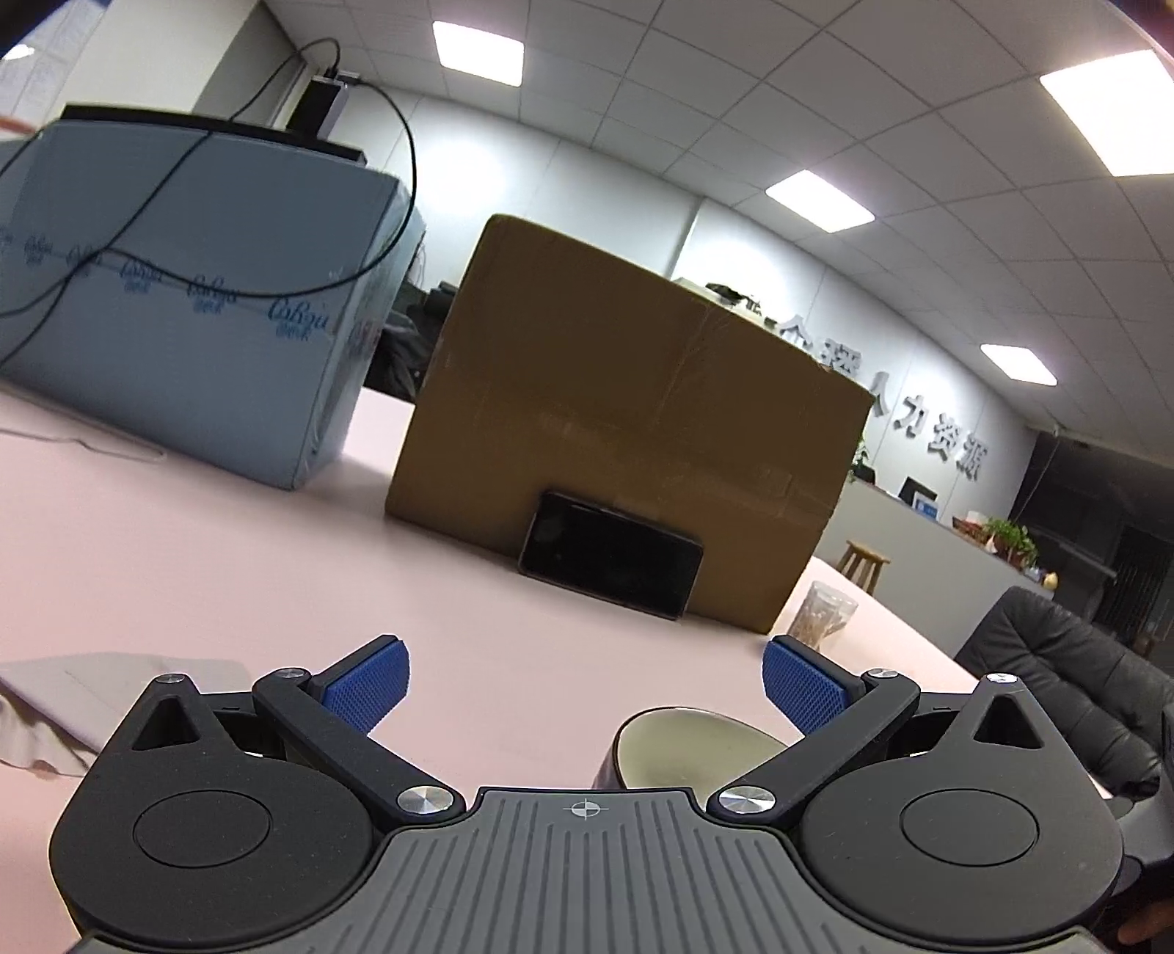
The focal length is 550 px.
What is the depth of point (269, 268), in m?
0.37
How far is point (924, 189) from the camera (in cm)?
226.0
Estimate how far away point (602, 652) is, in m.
0.40
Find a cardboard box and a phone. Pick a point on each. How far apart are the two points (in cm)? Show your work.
Cardboard box: at (585, 376), depth ≈ 47.2 cm
Phone: at (629, 561), depth ≈ 50.6 cm
Offset across the image ≈ 17.0 cm
Depth offset = 50.6 − 47.2 = 3.4 cm
Distance = √(offset across the image² + depth offset²) = √(17.0² + 3.4²) = 17.3 cm
